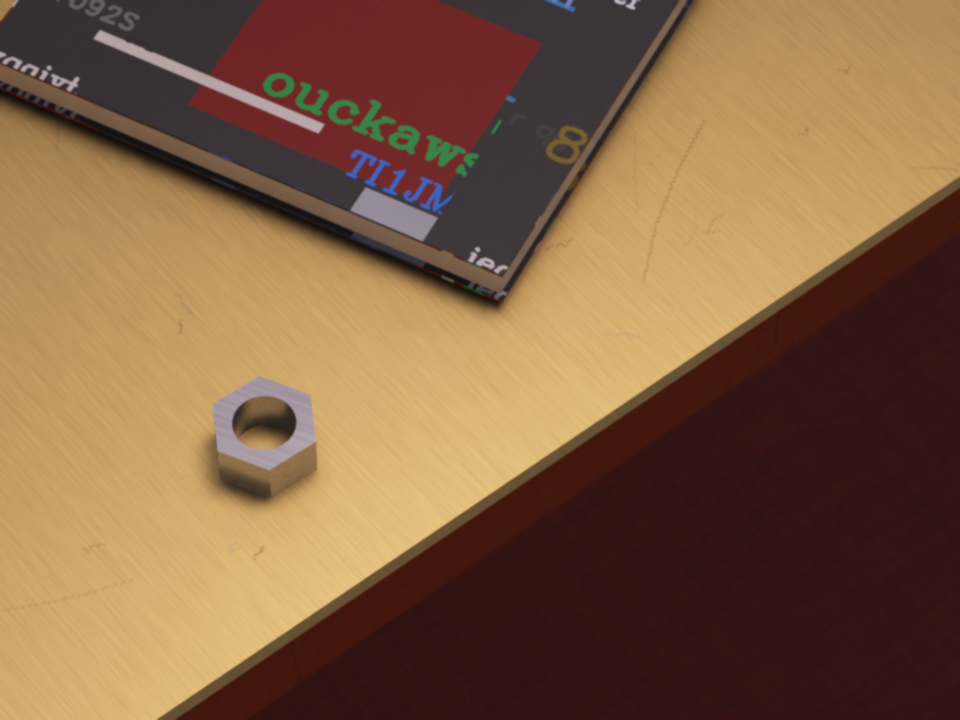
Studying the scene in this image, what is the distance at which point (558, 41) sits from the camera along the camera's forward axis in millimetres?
1157

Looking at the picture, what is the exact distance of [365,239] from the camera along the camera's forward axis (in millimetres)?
1132

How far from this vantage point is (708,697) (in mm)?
1781

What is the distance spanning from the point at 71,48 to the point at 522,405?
165mm

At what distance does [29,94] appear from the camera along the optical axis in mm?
1159

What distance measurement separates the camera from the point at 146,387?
3.635 ft

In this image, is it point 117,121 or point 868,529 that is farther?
point 868,529

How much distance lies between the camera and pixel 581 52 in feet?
3.79

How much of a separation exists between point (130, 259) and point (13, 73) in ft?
0.22

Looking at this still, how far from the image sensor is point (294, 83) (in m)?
1.15

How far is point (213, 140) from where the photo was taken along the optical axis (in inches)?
44.72

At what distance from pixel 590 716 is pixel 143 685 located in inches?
28.93

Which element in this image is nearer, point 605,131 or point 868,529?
point 605,131

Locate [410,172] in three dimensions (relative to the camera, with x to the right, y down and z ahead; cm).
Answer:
(-1.9, -5.1, 113.0)

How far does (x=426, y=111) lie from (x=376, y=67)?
2.1 cm

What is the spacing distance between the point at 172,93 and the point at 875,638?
72.8 centimetres

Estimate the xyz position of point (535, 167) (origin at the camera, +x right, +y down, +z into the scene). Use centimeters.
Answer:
(1.5, -5.2, 113.2)

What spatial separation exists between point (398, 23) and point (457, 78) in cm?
2.5

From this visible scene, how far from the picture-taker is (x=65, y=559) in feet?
3.53

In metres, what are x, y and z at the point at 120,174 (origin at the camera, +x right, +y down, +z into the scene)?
(-0.099, -0.051, 1.148)

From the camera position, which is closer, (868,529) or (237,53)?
(237,53)
